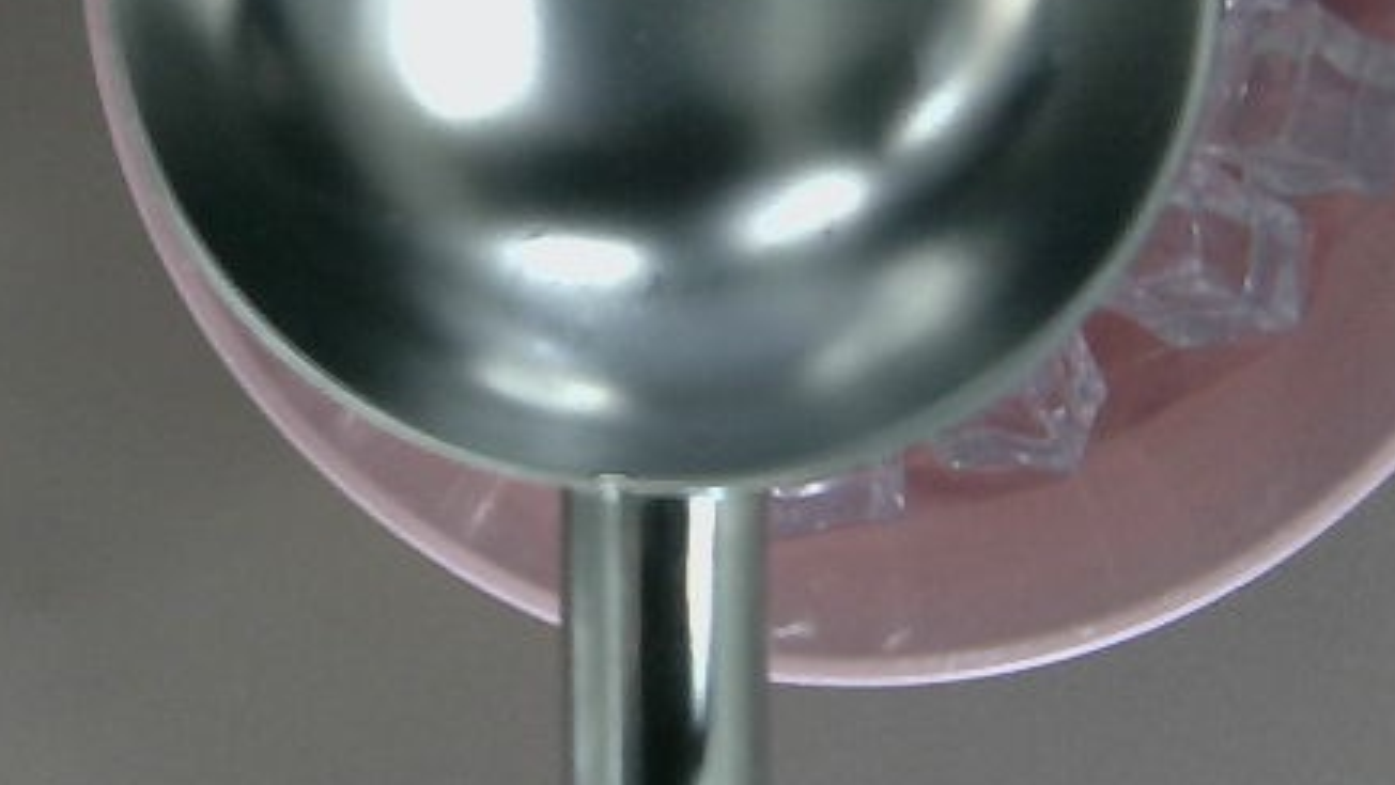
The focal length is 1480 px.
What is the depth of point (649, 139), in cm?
13.4
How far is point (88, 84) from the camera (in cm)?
29.2
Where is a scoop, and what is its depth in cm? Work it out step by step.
Pixel: (662, 110)
Edge pixels: (165, 185), (1166, 181)
Apparent size = sqrt((1166 - 165)^2 + (185 - 181)^2) = 1001 px
Real size: about 8.5 cm
Depth = focal length * real size / apparent size = 1480 * 8.5 / 1001 = 12.6 cm
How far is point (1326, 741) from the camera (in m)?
0.28
